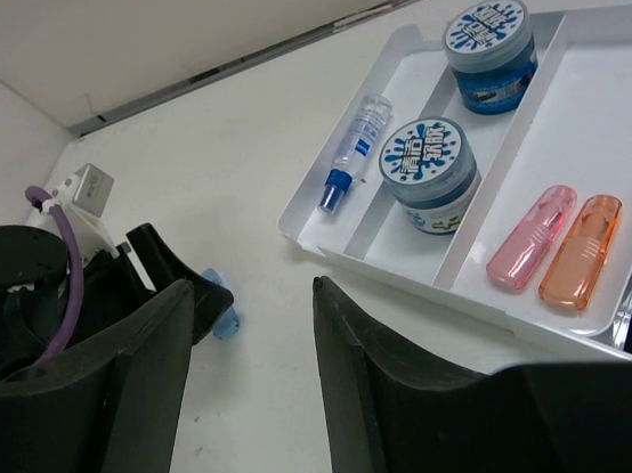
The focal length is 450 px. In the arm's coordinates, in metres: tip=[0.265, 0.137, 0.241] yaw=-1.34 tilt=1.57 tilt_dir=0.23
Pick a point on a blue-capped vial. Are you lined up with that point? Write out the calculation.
Blue-capped vial: pixel (355, 149)
Going straight down, the gripper lands at: (444, 437)
Gap right in the picture ≈ -0.008 m
Gap up in the picture ≈ 0.249 m
Picture right, in the arm's axes = (cos(yaw), sin(yaw)) = (cos(-1.34), sin(-1.34)) = (0.229, -0.973)
Picture up, in the arm's axes = (-sin(yaw), cos(yaw)) = (0.973, 0.229)
Move = gap right × picture right + gap up × picture up = -0.008 × (0.229, -0.973) + 0.249 × (0.973, 0.229) = (0.240, 0.065) m
Goal = tip + move = (0.265, 0.137) + (0.240, 0.065) = (0.505, 0.202) m
Length of the move = √(0.240² + 0.065²) = 0.249 m
Lined up (within 0.02 m)? 0.249 ≥ 0.02, so no
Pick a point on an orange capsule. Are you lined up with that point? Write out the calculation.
Orange capsule: pixel (581, 250)
Going straight down, the gripper lands at: (444, 437)
Gap right in the picture ≈ 0.117 m
Gap up in the picture ≈ 0.091 m
Picture right, in the arm's axes = (cos(yaw), sin(yaw)) = (cos(-1.34), sin(-1.34)) = (0.229, -0.973)
Picture up, in the arm's axes = (-sin(yaw), cos(yaw)) = (0.973, 0.229)
Move = gap right × picture right + gap up × picture up = 0.117 × (0.229, -0.973) + 0.091 × (0.973, 0.229) = (0.115, -0.093) m
Goal = tip + move = (0.265, 0.137) + (0.115, -0.093) = (0.380, 0.044) m
Length of the move = √(0.115² + (-0.093)²) = 0.148 m
Lined up (within 0.02 m)? 0.148 ≥ 0.02, so no
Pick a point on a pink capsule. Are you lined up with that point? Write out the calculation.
Pink capsule: pixel (531, 238)
Going straight down, the gripper lands at: (444, 437)
Gap right in the picture ≈ 0.094 m
Gap up in the picture ≈ 0.110 m
Picture right, in the arm's axes = (cos(yaw), sin(yaw)) = (cos(-1.34), sin(-1.34)) = (0.229, -0.973)
Picture up, in the arm's axes = (-sin(yaw), cos(yaw)) = (0.973, 0.229)
Move = gap right × picture right + gap up × picture up = 0.094 × (0.229, -0.973) + 0.110 × (0.973, 0.229) = (0.129, -0.066) m
Goal = tip + move = (0.265, 0.137) + (0.129, -0.066) = (0.394, 0.071) m
Length of the move = √(0.129² + (-0.066)²) = 0.145 m
Lined up (within 0.02 m)? 0.145 ≥ 0.02, so no
